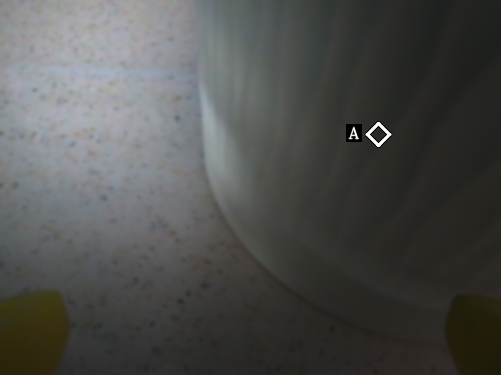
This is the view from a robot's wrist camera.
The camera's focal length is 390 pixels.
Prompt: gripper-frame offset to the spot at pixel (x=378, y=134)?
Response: right: 27 mm, then up: 42 mm, then forward: 12 mm

